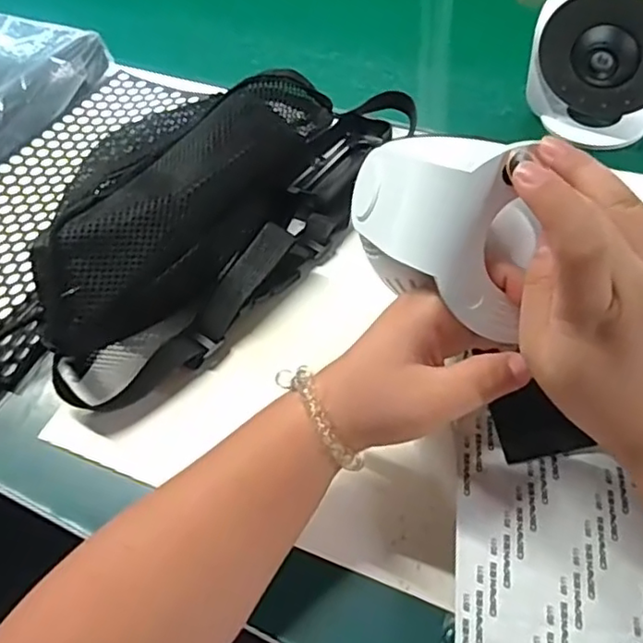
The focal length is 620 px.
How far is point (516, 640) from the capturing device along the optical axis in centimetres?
29.0

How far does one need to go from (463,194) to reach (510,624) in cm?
19.4

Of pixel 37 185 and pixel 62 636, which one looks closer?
pixel 62 636

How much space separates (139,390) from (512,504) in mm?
234

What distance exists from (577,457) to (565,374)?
92mm

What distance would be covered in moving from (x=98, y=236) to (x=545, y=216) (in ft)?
0.918

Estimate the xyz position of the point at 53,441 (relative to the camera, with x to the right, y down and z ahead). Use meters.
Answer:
(-0.162, 0.070, 0.404)

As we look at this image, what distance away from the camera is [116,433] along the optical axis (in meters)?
0.399

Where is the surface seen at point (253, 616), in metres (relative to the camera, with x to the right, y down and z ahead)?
(-0.032, 0.144, 0.330)

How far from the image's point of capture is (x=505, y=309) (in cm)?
27.6

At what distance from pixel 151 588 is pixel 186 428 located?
0.428 feet

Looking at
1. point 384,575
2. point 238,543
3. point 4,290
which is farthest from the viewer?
point 4,290

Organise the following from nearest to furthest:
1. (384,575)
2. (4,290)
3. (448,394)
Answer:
(448,394) → (384,575) → (4,290)

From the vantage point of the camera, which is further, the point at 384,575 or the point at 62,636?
the point at 384,575

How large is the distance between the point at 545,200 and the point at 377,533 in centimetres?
21.2

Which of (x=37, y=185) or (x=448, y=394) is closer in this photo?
(x=448, y=394)

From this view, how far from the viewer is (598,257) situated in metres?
0.203

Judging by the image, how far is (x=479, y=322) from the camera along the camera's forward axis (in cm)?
27.8

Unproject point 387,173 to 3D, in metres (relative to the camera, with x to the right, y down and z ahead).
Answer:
(0.033, -0.075, 0.301)

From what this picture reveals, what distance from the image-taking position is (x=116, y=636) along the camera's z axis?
0.289m

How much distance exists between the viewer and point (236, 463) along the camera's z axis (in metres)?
0.307

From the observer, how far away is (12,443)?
16.05 inches

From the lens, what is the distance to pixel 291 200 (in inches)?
19.38
